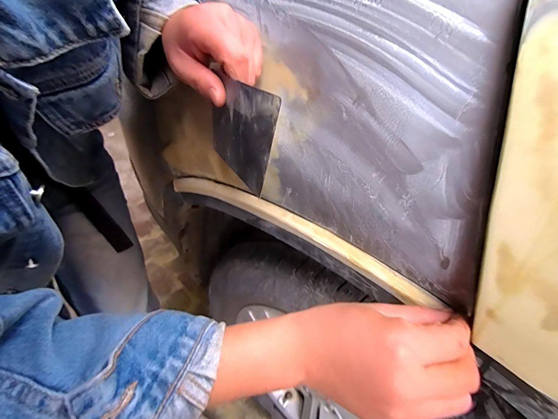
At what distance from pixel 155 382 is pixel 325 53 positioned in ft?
0.90

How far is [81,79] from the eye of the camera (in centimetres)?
23.3

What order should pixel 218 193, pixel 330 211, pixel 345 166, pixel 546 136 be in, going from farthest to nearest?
pixel 218 193 > pixel 330 211 > pixel 345 166 > pixel 546 136

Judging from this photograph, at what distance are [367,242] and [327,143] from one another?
9.6 centimetres

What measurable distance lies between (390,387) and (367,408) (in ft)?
0.09

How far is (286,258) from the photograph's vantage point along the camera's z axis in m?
0.49

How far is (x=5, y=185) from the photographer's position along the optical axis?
0.19 meters

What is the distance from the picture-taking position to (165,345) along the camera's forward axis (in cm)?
19.5

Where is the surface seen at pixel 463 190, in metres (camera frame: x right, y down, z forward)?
(0.126, -0.013, 0.195)

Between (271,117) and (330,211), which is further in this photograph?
(330,211)

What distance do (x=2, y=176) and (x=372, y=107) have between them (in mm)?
262

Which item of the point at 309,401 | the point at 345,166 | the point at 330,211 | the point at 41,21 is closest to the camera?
the point at 41,21

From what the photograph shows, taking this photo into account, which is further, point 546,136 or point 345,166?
point 345,166

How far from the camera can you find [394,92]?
0.21 metres

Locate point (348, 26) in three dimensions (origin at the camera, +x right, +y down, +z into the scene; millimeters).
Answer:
(55, -147, 229)

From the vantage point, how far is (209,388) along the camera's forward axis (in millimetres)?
190

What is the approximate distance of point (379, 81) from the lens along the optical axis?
218 millimetres

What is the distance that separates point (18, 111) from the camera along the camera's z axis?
0.612ft

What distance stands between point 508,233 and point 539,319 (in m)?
0.05

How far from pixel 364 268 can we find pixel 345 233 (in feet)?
0.12

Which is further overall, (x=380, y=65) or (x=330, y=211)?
(x=330, y=211)

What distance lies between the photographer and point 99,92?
24.8 centimetres

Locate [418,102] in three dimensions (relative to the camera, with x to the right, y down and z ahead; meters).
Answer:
(0.100, -0.077, 0.204)
